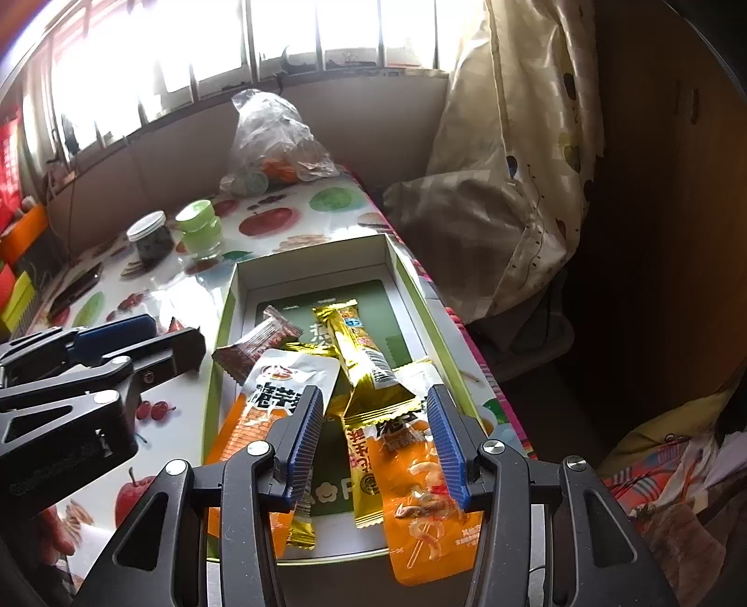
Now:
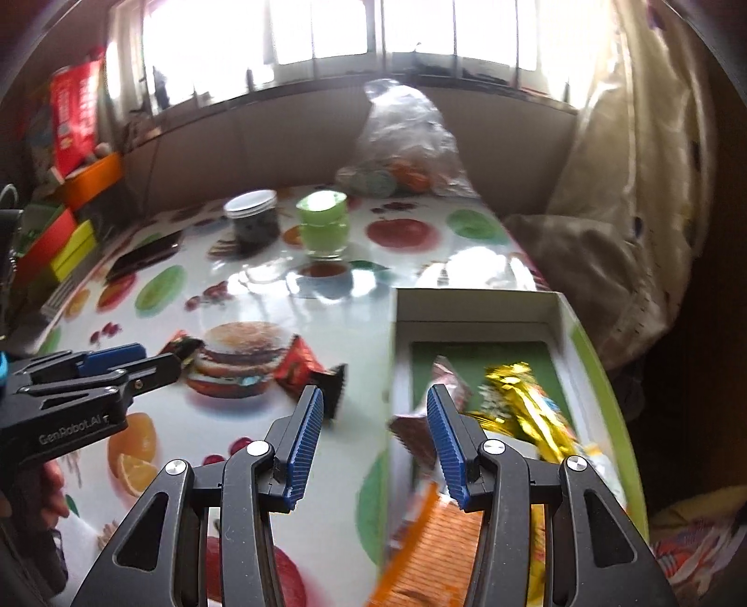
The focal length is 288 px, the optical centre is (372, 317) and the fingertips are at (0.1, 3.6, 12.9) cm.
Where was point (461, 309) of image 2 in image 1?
[298, 267]
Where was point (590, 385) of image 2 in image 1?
[415, 307]
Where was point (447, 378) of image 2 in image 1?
[270, 320]
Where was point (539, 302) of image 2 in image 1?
[371, 246]
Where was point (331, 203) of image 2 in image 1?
[201, 208]
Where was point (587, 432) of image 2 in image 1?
[420, 349]
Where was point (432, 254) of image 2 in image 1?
[291, 231]
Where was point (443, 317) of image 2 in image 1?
[284, 278]
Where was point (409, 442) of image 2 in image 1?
[228, 367]
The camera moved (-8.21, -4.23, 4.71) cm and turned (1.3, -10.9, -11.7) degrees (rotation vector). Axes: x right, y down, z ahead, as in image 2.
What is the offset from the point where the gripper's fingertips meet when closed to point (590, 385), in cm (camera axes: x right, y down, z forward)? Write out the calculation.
In image 1: (415, 307)
Lens distortion: too large to triangulate
Depth ≈ 15.6 cm
Right of the camera ≈ 15.4 cm
Down from the camera ≈ 4.8 cm
Offset = (right, down, depth) - fingertips = (15.4, 4.8, 15.6) - (0.1, 3.6, 12.9) = (15.3, 1.2, 2.7) cm
If I closed now, would that point be between the fingertips? no
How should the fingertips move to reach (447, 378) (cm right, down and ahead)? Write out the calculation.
In image 1: (270, 320)
Lens distortion: too large to triangulate
Depth ≈ 16.9 cm
Right of the camera ≈ 4.6 cm
Down from the camera ≈ 3.7 cm
Offset = (right, down, depth) - fingertips = (4.6, 3.7, 16.9) - (0.1, 3.6, 12.9) = (4.5, 0.1, 4.0) cm
If I closed now, would that point be between the fingertips? no
